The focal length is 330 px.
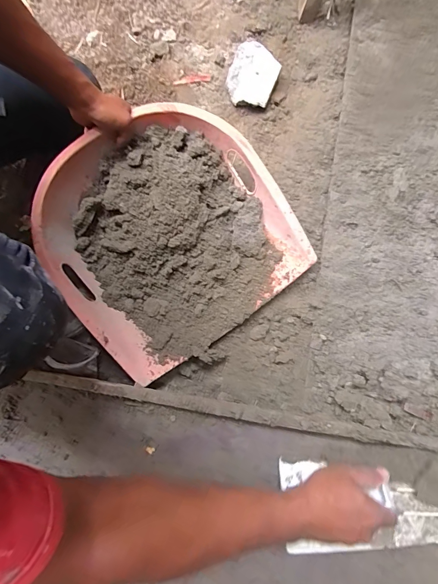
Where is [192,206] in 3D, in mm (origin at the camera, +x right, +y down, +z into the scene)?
(-47, -152, 592)

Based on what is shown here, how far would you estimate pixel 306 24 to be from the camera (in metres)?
0.747

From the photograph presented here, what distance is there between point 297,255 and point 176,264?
0.218 m

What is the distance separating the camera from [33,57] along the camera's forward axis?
468 millimetres

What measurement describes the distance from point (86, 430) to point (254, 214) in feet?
1.565

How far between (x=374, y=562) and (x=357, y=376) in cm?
25.3

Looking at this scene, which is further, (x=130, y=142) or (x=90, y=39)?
(x=90, y=39)

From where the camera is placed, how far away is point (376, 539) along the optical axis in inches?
16.81

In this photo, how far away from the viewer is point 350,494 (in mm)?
388

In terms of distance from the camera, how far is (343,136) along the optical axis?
64.8cm

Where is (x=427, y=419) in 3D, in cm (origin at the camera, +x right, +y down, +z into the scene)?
(30.2, 18.5, 48.2)

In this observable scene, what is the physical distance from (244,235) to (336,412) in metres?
0.335

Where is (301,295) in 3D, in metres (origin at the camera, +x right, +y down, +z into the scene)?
(0.152, 0.006, 0.613)

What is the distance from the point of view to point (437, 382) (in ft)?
1.634

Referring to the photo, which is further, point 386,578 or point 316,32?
point 316,32

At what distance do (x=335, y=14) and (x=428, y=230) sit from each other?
55.1 centimetres

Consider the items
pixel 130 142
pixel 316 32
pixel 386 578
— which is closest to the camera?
pixel 386 578

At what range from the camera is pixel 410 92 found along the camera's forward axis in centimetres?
64.2

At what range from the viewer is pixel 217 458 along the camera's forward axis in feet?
1.715

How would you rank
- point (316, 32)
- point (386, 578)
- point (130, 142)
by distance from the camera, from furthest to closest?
1. point (316, 32)
2. point (130, 142)
3. point (386, 578)

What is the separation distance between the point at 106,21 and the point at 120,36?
7.0 centimetres

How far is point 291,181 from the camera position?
2.226ft

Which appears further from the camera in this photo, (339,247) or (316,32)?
(316,32)
